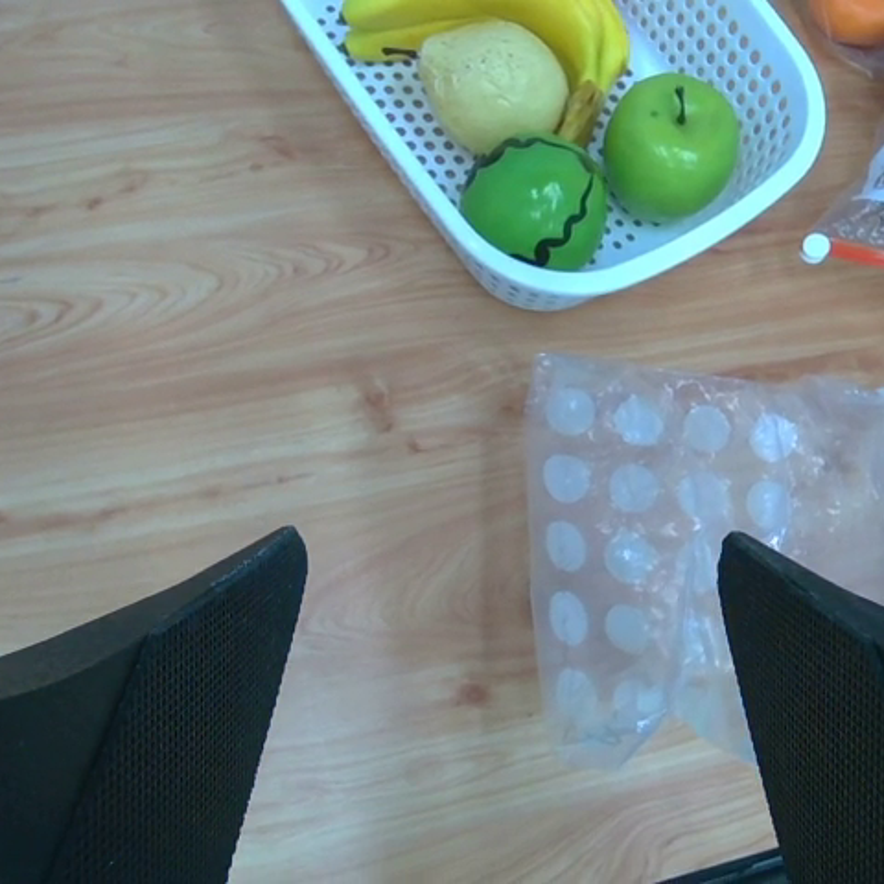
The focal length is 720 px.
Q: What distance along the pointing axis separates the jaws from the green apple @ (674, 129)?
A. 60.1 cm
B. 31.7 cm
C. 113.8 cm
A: B
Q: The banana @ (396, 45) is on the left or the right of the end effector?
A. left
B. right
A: A
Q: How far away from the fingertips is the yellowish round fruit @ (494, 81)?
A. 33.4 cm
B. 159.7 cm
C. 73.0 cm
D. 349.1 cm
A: A
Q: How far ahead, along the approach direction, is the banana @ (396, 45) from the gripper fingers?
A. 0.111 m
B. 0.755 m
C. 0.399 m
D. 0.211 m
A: C
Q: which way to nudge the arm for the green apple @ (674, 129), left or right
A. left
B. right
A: B
